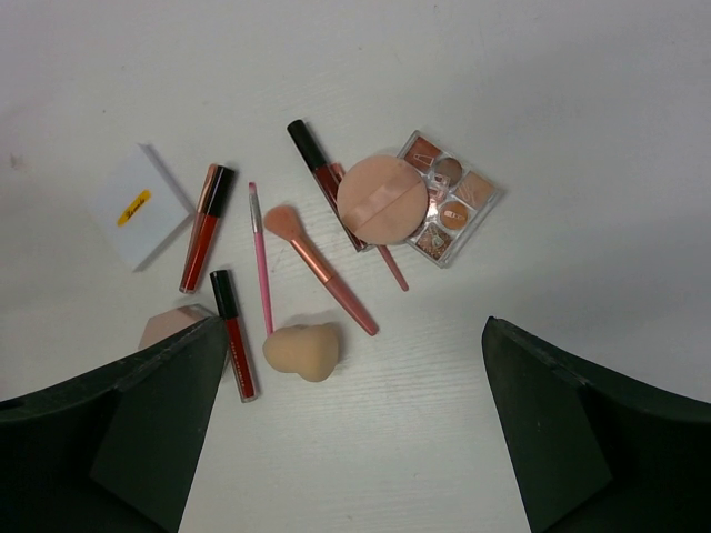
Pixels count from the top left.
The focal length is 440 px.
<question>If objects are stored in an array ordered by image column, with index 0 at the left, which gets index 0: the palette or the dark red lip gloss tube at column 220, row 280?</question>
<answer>the dark red lip gloss tube</answer>
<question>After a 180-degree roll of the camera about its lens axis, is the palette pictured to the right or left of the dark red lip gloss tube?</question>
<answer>left</answer>
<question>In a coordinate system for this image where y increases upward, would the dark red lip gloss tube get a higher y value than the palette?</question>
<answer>no</answer>
